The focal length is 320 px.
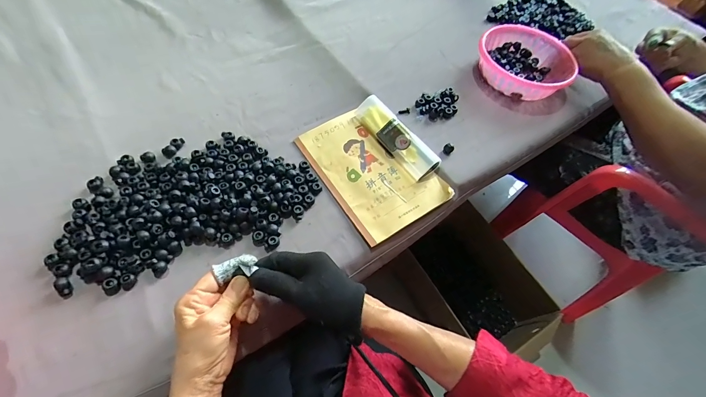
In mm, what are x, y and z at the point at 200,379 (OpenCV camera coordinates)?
(-133, 158, 277)

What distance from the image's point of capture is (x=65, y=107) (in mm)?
491

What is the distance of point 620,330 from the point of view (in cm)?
106.8

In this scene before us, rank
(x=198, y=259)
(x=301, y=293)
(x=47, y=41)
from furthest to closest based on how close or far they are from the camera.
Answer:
(x=47, y=41) → (x=198, y=259) → (x=301, y=293)

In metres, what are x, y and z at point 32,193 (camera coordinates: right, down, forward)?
(-0.405, -0.007, 0.402)

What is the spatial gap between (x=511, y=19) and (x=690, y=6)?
1.319 m

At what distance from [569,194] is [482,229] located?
226 mm

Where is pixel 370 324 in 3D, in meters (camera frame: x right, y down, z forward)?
(0.017, 0.126, 0.318)

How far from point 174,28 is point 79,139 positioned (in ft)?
0.945

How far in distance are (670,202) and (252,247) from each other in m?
0.687

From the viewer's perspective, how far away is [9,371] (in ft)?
1.002

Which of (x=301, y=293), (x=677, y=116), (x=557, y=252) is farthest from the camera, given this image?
(x=557, y=252)

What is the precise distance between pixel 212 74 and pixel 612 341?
4.676 feet

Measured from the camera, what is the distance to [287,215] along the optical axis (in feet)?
1.378

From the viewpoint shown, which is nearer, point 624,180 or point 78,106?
point 78,106

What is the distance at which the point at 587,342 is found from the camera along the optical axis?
3.634 ft

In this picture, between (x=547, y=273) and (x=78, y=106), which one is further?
(x=547, y=273)

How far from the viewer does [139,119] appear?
48.6 cm

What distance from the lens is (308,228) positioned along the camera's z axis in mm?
421

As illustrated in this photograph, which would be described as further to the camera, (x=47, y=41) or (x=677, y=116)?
(x=47, y=41)

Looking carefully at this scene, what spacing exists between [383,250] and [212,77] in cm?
41.9

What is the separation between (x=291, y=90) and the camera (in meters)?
0.550

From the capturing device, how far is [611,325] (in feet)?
3.516
